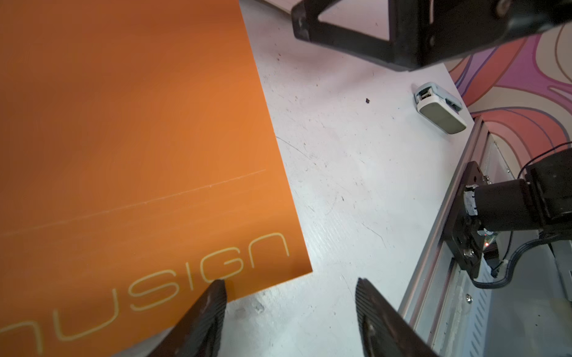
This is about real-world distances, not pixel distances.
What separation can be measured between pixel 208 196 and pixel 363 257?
5.44 inches

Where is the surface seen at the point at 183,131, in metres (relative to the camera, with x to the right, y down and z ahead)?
(-0.062, -0.027, 0.126)

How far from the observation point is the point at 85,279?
9.3cm

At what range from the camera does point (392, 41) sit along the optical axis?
0.120m

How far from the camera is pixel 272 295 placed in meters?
0.133

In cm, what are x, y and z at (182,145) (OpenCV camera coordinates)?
(-6.2, -1.9, 12.4)

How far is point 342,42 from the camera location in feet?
0.392

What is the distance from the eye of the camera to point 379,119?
0.246 metres

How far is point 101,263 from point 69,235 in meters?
0.018

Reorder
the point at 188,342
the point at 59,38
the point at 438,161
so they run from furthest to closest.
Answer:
the point at 438,161 → the point at 59,38 → the point at 188,342

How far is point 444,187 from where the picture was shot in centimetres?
29.0

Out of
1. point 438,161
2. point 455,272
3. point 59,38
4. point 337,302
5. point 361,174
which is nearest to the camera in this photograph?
point 59,38

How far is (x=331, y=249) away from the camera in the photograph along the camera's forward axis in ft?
0.540

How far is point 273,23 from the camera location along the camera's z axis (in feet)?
0.629

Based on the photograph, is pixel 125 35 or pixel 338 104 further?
pixel 338 104

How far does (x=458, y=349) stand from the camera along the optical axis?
0.700 feet

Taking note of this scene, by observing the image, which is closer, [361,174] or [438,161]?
[361,174]

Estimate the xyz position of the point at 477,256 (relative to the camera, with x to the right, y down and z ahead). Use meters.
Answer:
(0.243, 0.093, 0.259)

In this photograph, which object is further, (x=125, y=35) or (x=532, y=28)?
(x=125, y=35)

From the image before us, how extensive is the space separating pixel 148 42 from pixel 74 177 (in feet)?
0.279

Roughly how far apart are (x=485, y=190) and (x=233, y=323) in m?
0.352

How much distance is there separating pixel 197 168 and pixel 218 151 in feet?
0.055

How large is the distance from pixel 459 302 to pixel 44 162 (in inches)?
14.47
